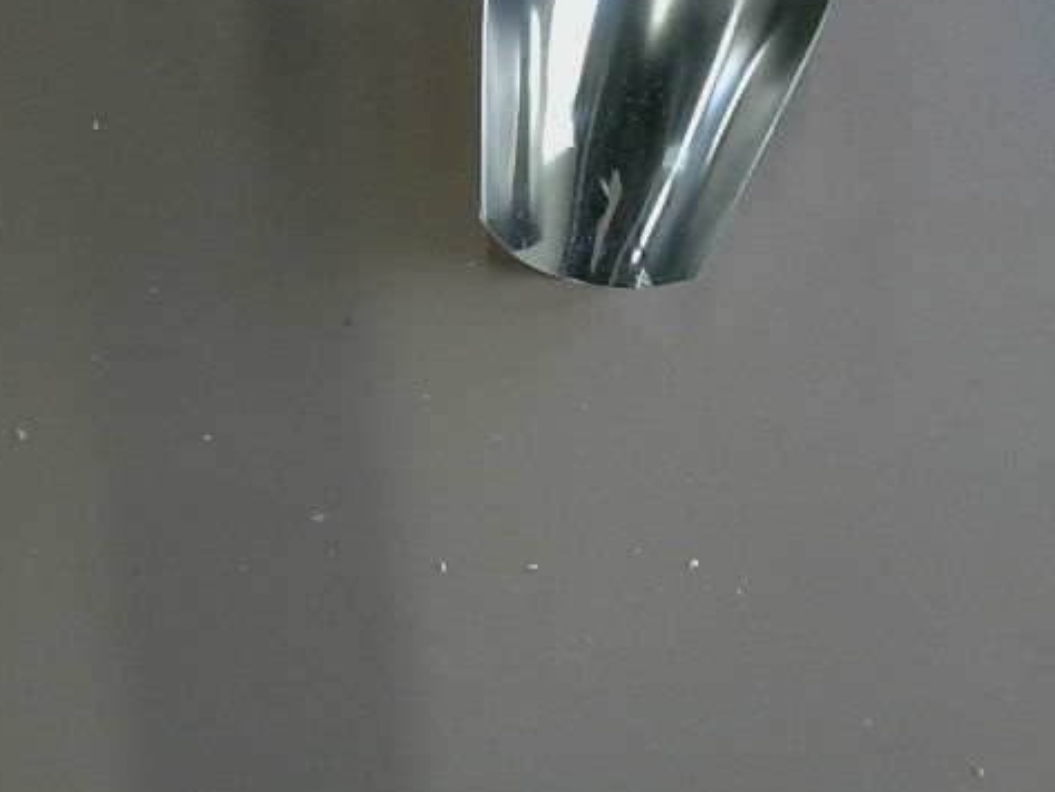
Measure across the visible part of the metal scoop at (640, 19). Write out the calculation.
Real size ≈ 9.5 cm
Edges: (482, 11), (816, 29)
Apparent size = sqrt((816 - 482)^2 + (29 - 11)^2) = 334 px
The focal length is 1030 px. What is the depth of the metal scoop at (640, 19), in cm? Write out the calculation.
Depth = focal length * real size / apparent size = 1030 * 9.5 / 334 = 29.3 cm
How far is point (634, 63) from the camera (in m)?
0.302
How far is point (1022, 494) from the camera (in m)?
0.339
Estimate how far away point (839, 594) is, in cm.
33.9
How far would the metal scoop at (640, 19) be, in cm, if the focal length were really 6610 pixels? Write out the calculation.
Depth = focal length * real size / apparent size = 6610 * 9.5 / 334 = 188.0 cm
